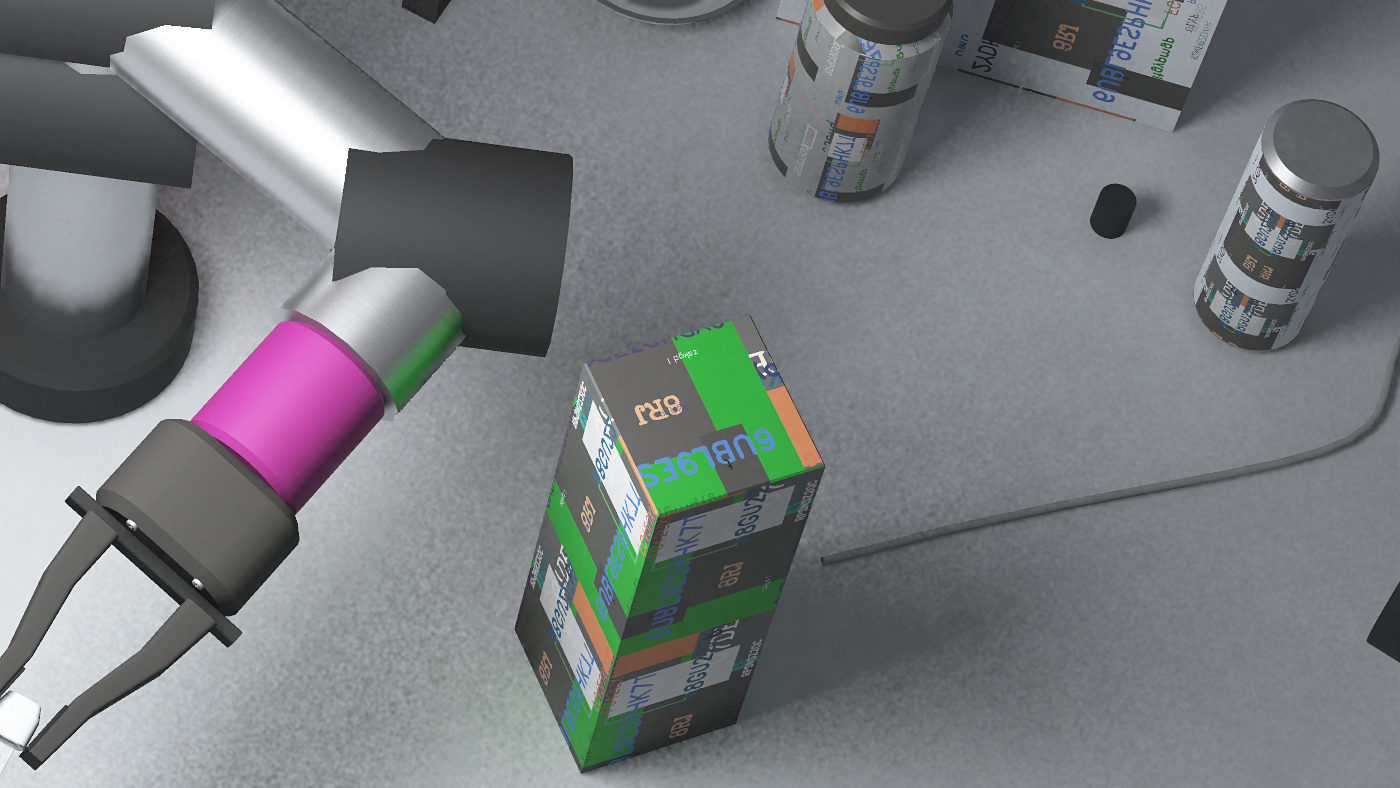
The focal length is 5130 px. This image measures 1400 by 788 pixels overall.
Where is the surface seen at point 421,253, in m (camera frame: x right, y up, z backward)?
(-0.109, 0.055, -2.011)

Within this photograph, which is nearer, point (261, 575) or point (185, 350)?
point (261, 575)

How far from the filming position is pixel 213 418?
1992mm

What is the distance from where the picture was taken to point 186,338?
222.2 centimetres

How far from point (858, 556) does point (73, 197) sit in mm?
386

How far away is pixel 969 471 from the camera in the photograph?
2282 millimetres

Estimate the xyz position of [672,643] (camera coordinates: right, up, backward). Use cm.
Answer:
(-1.1, -10.2, -209.6)

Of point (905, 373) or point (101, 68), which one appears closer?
point (101, 68)

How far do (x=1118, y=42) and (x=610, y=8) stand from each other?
23.3 cm

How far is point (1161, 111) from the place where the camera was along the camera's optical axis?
238.4 cm

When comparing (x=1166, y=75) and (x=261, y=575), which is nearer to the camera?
(x=261, y=575)

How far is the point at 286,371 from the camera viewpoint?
78.60 inches

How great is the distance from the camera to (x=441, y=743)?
7.120ft

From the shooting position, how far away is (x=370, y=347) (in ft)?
6.567

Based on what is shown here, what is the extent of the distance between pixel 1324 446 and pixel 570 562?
397 millimetres

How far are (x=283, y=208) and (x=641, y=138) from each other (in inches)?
13.20

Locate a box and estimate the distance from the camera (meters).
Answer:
(666, 541), 2.010 meters

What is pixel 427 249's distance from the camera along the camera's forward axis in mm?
2010
